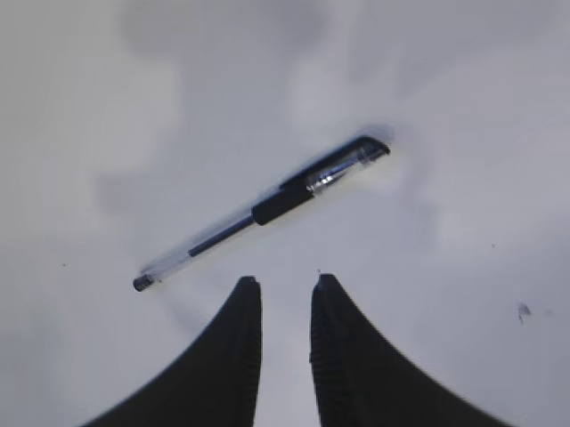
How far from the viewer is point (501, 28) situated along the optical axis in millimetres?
165

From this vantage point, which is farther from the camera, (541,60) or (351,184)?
(351,184)

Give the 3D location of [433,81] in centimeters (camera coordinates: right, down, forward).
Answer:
(5.9, -4.6, 17.6)

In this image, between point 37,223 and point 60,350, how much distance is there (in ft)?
0.27

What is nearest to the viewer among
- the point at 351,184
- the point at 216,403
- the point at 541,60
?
the point at 216,403

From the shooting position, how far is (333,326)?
0.09 metres

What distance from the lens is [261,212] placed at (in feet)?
0.67

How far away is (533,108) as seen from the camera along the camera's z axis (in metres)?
0.17

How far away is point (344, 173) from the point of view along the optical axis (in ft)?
0.62

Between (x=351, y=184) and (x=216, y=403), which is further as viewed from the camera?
(x=351, y=184)

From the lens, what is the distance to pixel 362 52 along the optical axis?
0.598ft

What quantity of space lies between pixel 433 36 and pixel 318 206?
85 millimetres

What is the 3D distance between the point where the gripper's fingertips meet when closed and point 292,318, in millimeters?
105

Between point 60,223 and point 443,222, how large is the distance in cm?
20.8

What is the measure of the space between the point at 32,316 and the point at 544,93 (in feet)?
0.99

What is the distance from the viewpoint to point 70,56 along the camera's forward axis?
0.23 metres

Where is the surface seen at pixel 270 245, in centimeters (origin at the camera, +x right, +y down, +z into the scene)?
(-0.8, 2.4, 21.4)

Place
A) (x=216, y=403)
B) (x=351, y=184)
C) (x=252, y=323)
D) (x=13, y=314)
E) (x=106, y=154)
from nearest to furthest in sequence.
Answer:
1. (x=216, y=403)
2. (x=252, y=323)
3. (x=351, y=184)
4. (x=106, y=154)
5. (x=13, y=314)

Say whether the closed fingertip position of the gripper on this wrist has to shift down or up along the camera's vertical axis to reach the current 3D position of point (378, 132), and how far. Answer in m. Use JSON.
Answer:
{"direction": "up", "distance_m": 0.053}

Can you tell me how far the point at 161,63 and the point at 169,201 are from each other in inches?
2.70

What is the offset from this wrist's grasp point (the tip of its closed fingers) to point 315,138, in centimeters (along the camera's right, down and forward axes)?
(1.4, -5.2, 7.5)

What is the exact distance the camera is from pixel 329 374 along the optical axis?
0.290 ft

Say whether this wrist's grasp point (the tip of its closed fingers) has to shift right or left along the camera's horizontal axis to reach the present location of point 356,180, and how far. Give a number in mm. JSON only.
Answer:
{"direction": "right", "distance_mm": 32}

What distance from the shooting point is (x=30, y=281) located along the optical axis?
27.1 cm

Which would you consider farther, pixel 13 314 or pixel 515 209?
pixel 13 314

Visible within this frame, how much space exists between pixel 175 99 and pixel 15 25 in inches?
4.03

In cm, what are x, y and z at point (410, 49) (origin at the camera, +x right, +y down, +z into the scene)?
(5.0, -5.9, 17.6)
